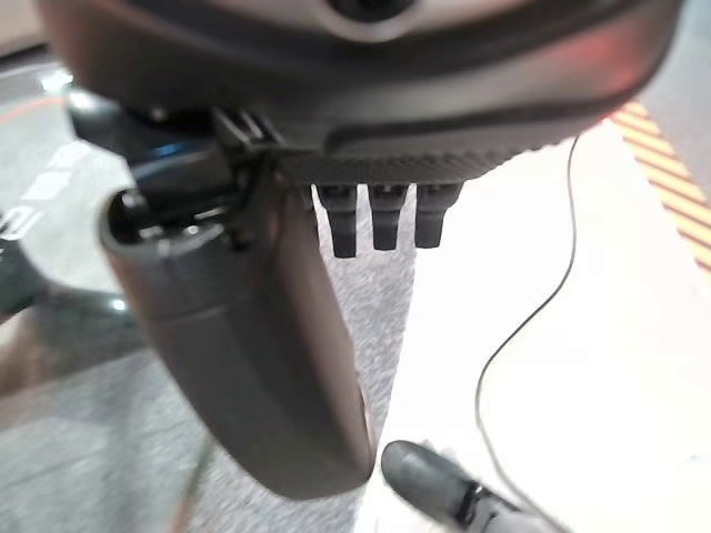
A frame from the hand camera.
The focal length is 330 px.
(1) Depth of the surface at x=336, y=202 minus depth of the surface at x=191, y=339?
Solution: 8.8 centimeters
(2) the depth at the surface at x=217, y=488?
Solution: 41.6 centimeters
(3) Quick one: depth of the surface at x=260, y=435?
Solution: 7.0 centimeters
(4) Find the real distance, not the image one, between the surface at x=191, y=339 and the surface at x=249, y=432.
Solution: 2.7 centimeters
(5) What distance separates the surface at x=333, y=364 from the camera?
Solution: 7.3 centimeters
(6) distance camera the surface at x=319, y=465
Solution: 8.2 centimeters
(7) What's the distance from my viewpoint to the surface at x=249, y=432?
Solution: 6.8 centimeters
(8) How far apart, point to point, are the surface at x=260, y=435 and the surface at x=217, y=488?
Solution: 44.3 centimeters
